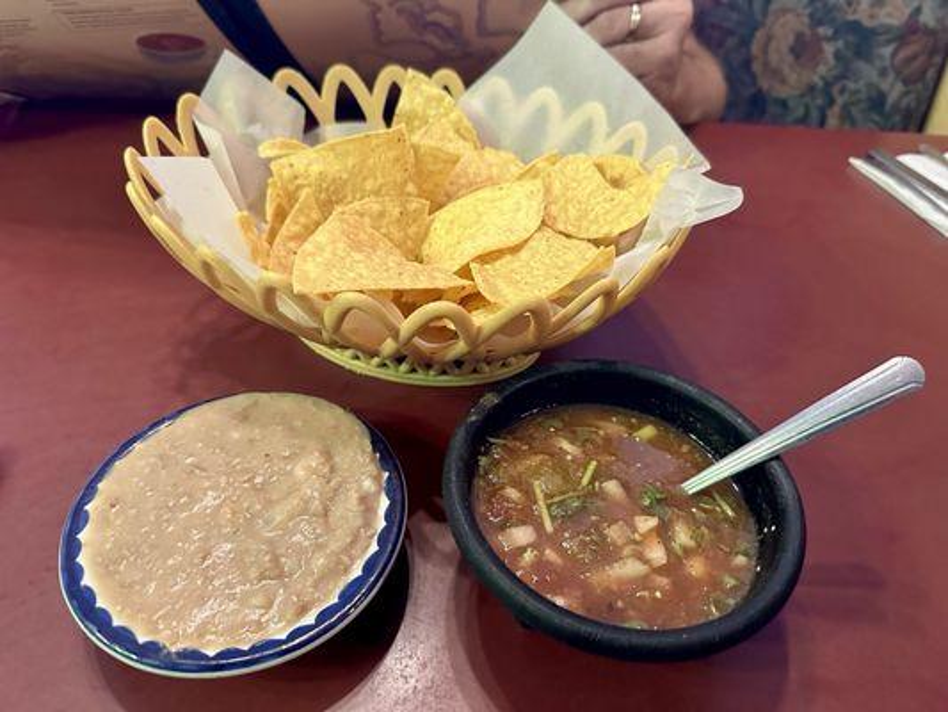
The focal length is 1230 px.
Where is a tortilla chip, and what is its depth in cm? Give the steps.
Pixel: (360, 262)
Edges: (297, 253), (468, 283)
Apparent size = √((468 − 297)² + (283 − 253)²) = 174 px
Actual size ≈ 7.0 cm
Distance from the camera = focal length × actual size ÷ apparent size = 1230 × 7.0 ÷ 174 = 49.5 cm
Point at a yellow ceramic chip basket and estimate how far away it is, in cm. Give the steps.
Pixel: (376, 317)
Edges: (125, 162), (557, 344)
Apparent size = √((557 − 125)² + (344 − 162)²) = 469 px
Actual size ≈ 18.6 cm
Distance from the camera = focal length × actual size ÷ apparent size = 1230 × 18.6 ÷ 469 = 48.8 cm
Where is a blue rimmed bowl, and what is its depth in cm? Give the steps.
Pixel: (230, 655)
Edges: (70, 606), (393, 559)
Apparent size = √((393 − 70)² + (606 − 559)²) = 326 px
Actual size ≈ 10.8 cm
Distance from the camera = focal length × actual size ÷ apparent size = 1230 × 10.8 ÷ 326 = 40.7 cm
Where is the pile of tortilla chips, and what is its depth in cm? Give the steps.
Pixel: (445, 210)
Edges: (242, 214), (648, 214)
Apparent size = 648 − 242 = 406 px
Actual size ≈ 18.0 cm
Distance from the camera = focal length × actual size ÷ apparent size = 1230 × 18.0 ÷ 406 = 54.5 cm
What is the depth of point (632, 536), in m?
0.442
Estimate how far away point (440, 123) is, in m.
0.619
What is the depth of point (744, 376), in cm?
56.7
